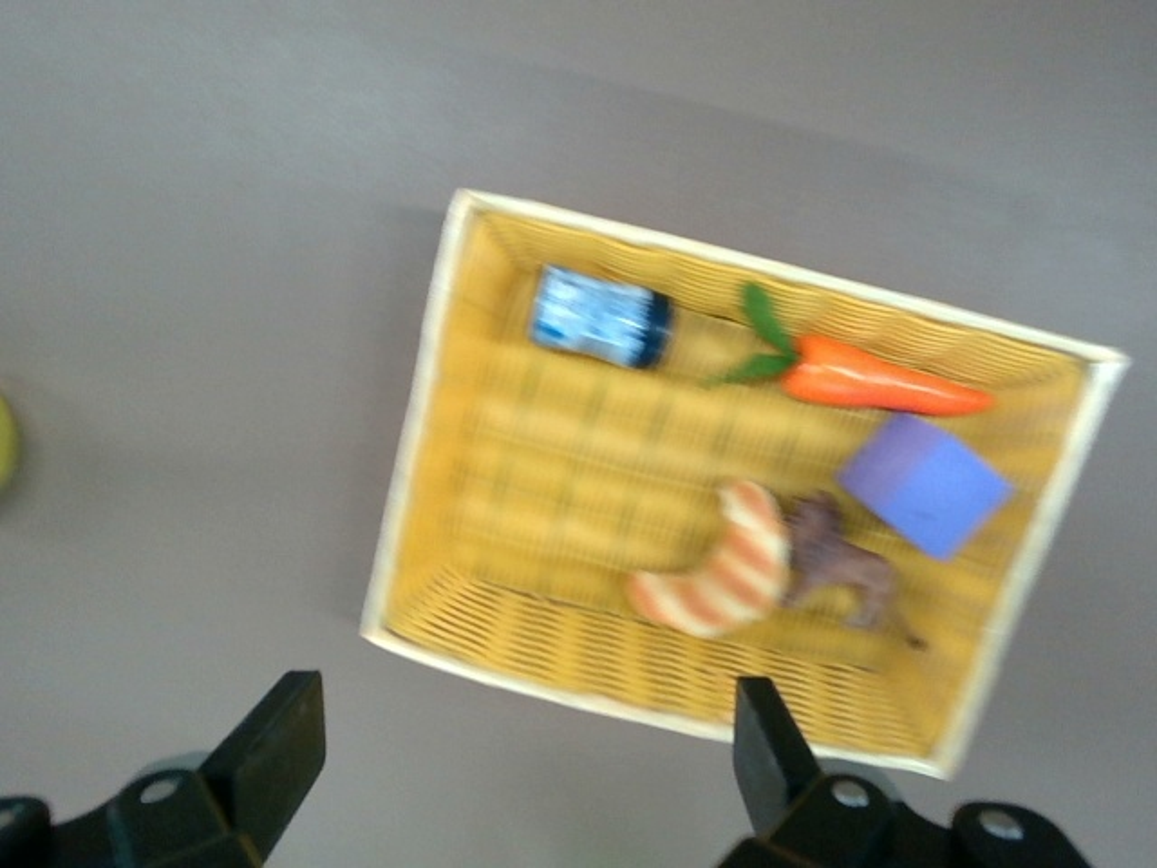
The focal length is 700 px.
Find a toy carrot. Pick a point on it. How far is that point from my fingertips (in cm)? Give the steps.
Where the fingertips would meet: pixel (537, 691), depth ≈ 16.4 cm
Toy carrot: pixel (828, 371), depth ≈ 42.2 cm
Forward = object depth - fingertip depth = 42.2 - 16.4 = 25.8 cm
Right of the fingertips ≈ 15.9 cm
Down from the fingertips ≈ -9.9 cm
Total distance = √(forward² + right² + down²) = √(25.8² + 15.9² + (-9.9)²) = 31.9 cm
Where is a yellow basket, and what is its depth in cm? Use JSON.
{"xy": [555, 471], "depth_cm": 47.1}
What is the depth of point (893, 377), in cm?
43.2
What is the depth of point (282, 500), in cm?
47.7
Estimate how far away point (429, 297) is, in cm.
44.8
